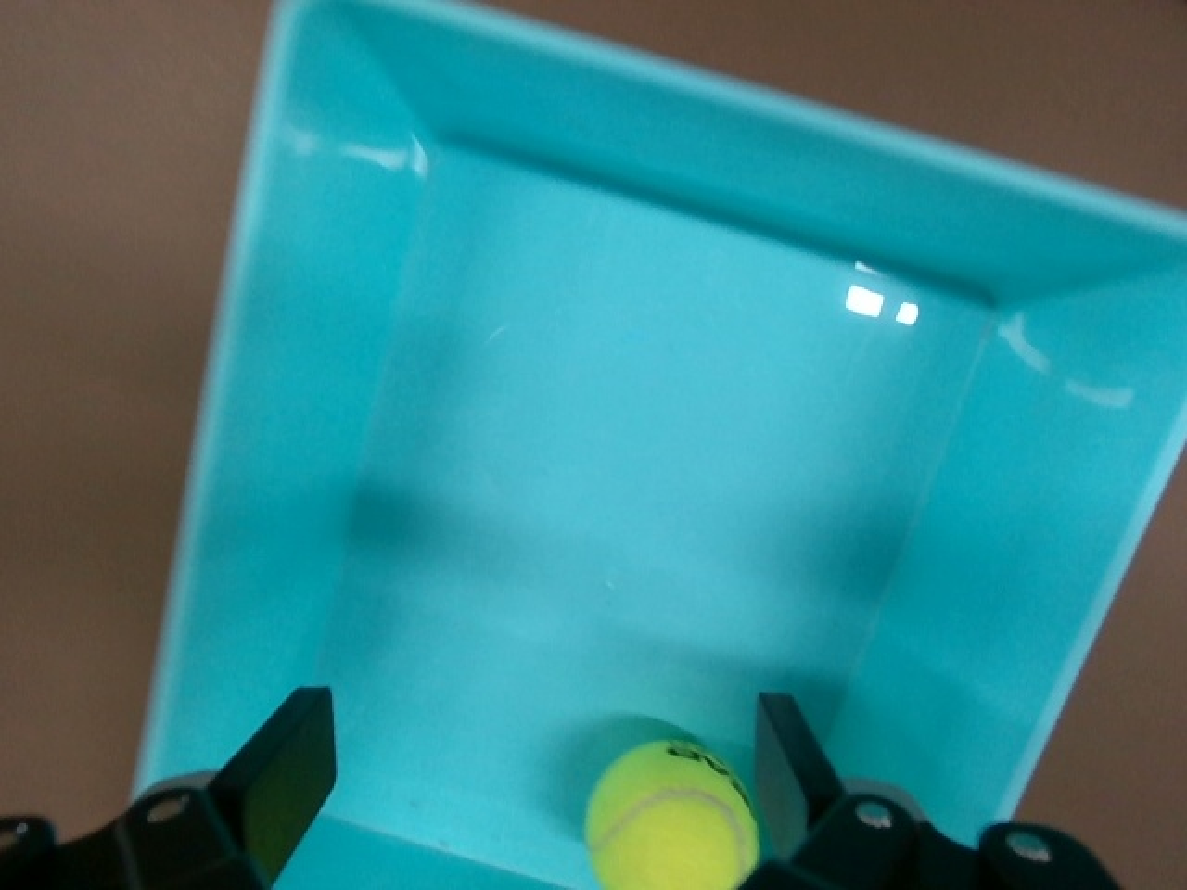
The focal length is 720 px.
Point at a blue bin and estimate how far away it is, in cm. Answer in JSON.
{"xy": [299, 427], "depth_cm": 23.8}
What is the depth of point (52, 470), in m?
0.280
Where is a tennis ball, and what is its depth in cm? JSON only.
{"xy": [672, 813], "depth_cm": 23.9}
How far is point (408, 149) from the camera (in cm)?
25.1
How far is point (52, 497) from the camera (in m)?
0.282
